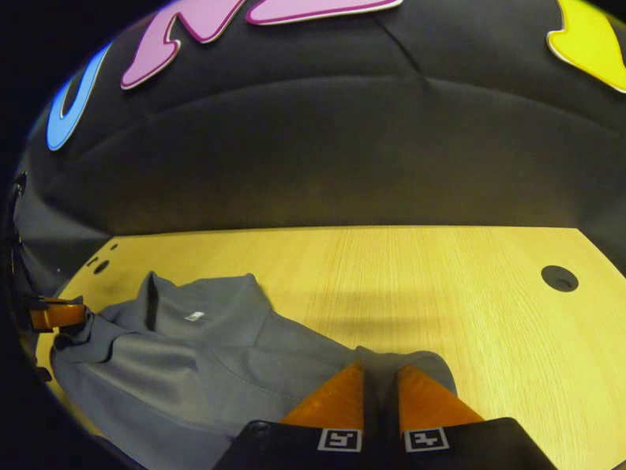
closer to viewer the spot at pixel (293, 231) vs the spot at pixel (501, 180): the spot at pixel (501, 180)
camera-to-spot at pixel (571, 302) distance: 6 inches
the spot at pixel (170, 200) depth (from camera): 15 inches
the spot at pixel (560, 301) depth estimate: 6 inches
nearer item, the spot at pixel (215, 331) vs the spot at pixel (310, 144): the spot at pixel (215, 331)
point-to-point distance the spot at pixel (170, 200)–the spot at pixel (571, 302): 23 inches
